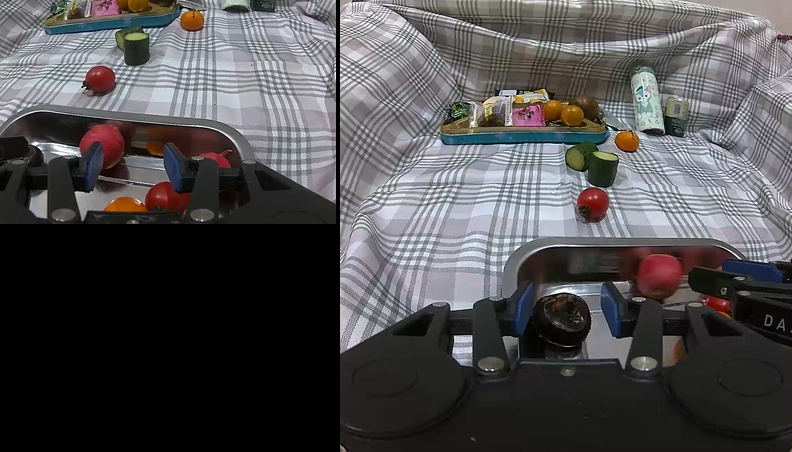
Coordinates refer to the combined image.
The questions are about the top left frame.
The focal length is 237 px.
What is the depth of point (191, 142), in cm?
20.6
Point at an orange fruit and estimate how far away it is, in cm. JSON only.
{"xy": [125, 204], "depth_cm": 15.0}
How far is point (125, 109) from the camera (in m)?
0.256
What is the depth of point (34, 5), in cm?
53.8
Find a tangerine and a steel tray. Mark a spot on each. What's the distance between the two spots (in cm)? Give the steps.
Tangerine: pixel (192, 20), depth ~ 39.1 cm
Steel tray: pixel (229, 132), depth ~ 19.2 cm
Gap in the image plane ~ 15.9 cm
Depth gap = 39.1 - 19.2 = 19.9 cm
Straight-line distance = sqrt(gap in the image plane**2 + depth gap**2) = sqrt(15.9**2 + 19.9**2) = 25.5 cm
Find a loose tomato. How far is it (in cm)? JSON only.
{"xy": [101, 79], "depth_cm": 27.6}
